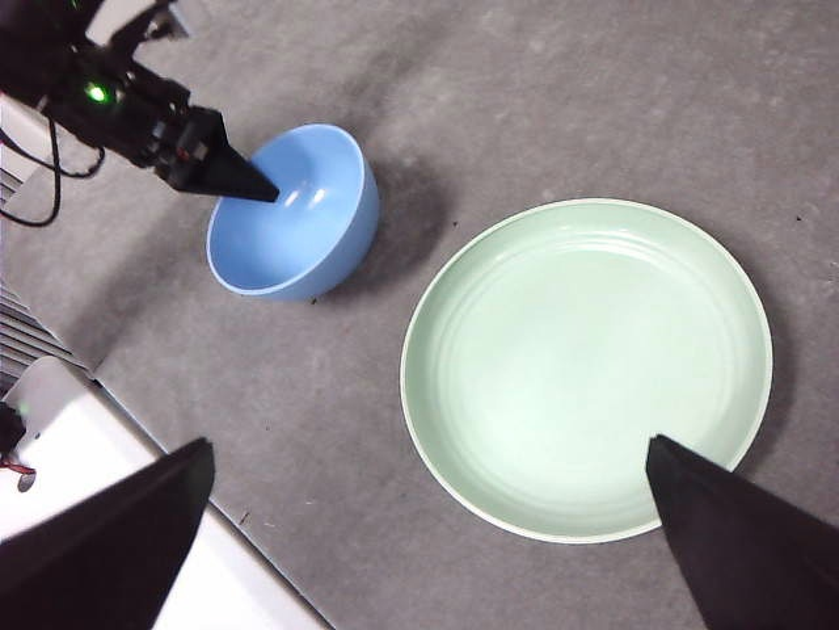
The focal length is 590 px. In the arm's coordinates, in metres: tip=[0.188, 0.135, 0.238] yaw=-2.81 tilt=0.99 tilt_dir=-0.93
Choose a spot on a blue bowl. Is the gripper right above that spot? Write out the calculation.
Blue bowl: at (295, 217)
Where the gripper would land: (611, 586)
Gap right in the picture ≈ -0.195 m
Gap up in the picture ≈ 0.265 m
Picture right, in the arm's axes = (cos(yaw), sin(yaw)) = (cos(-2.81), sin(-2.81)) = (-0.946, -0.326)
Picture up, in the arm's axes = (-sin(yaw), cos(yaw)) = (0.326, -0.946)
Move = gap right × picture right + gap up × picture up = -0.195 × (-0.946, -0.326) + 0.265 × (0.326, -0.946) = (0.271, -0.187) m
New position = tip + move = (0.188, 0.135) + (0.271, -0.187) = (0.459, -0.052) m
Length of the move = √(0.271² + (-0.187)²) = 0.329 m
Lined up (within 0.02 m)? 0.329 ≥ 0.02, so no
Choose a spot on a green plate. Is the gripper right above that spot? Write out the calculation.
Green plate: at (586, 369)
Where the gripper would land: (611, 586)
Gap right in the picture ≈ 0.005 m (as if seen from straight overhead; perspective puts the point's pixel left of the landing spot)
Gap up in the picture ≈ 0.110 m
Picture right, in the arm's axes = (cos(yaw), sin(yaw)) = (cos(-2.81), sin(-2.81)) = (-0.946, -0.326)
Picture up, in the arm's axes = (-sin(yaw), cos(yaw)) = (0.326, -0.946)
Move = gap right × picture right + gap up × picture up = 0.005 × (-0.946, -0.326) + 0.110 × (0.326, -0.946) = (0.031, -0.106) m
New position = tip + move = (0.188, 0.135) + (0.031, -0.106) = (0.219, 0.029) m
Length of the move = √(0.031² + (-0.106)²) = 0.110 m
Lined up (within 0.02 m)? 0.110 ≥ 0.02, so no
